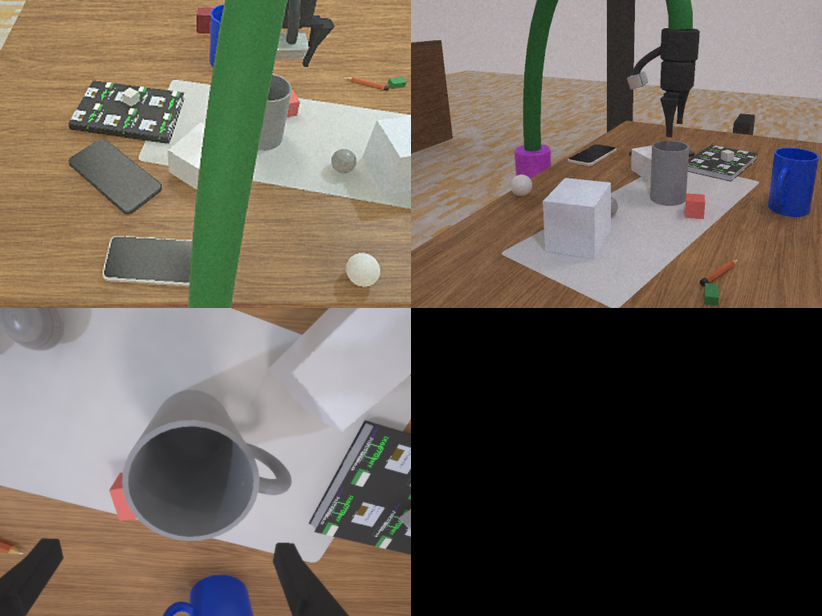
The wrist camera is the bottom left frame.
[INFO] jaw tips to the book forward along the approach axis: 13.2 centimetres
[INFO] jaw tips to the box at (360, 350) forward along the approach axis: 9.4 centimetres
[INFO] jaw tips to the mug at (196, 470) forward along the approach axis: 11.8 centimetres
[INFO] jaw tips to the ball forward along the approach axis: 10.5 centimetres
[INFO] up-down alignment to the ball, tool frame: Up 9.3 centimetres
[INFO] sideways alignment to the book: Right 20.6 centimetres
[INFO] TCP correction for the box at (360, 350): Right 11.7 centimetres, up 7.4 centimetres
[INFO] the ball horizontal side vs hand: Left
